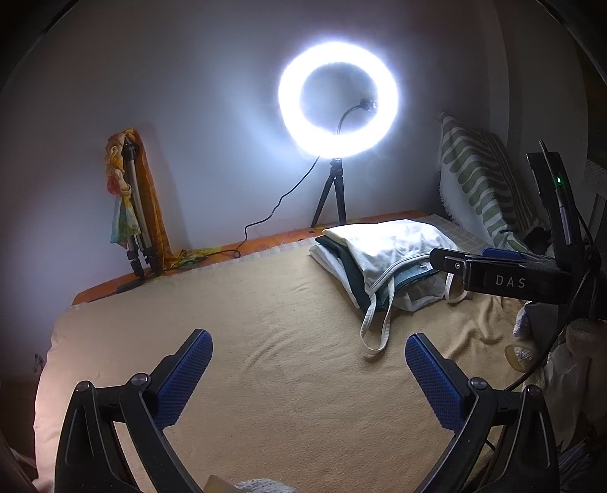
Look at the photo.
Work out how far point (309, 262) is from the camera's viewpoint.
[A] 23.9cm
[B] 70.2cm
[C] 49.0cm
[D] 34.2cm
[C]
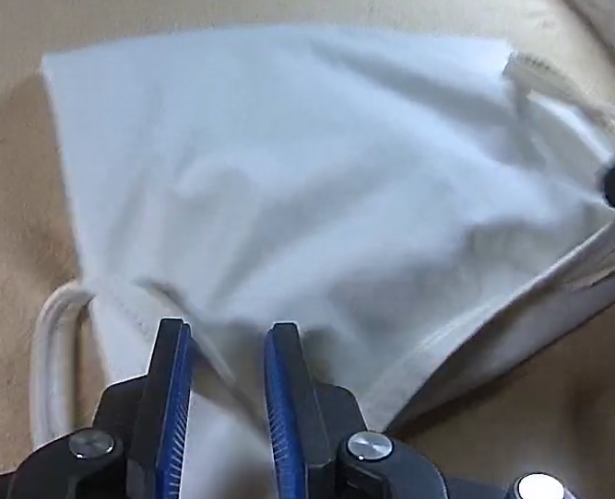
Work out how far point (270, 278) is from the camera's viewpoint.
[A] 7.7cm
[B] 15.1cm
[B]
